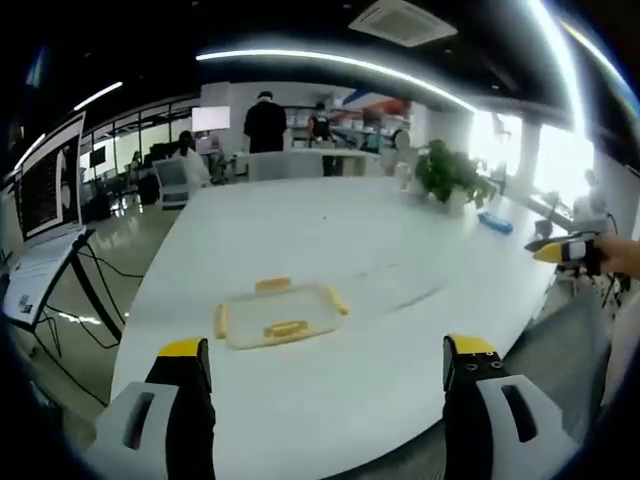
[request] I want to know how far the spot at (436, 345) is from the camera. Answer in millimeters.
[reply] 261 millimeters
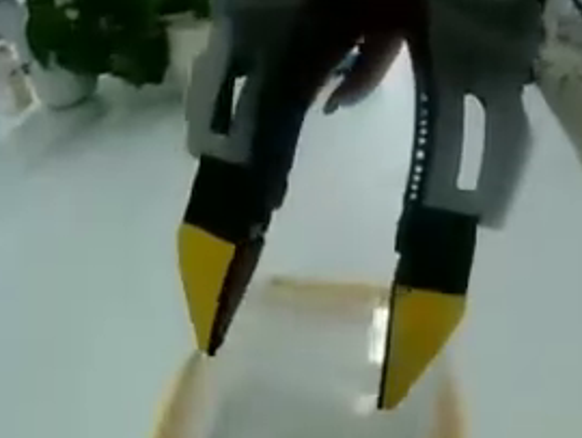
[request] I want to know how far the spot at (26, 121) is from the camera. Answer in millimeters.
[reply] 672 millimeters
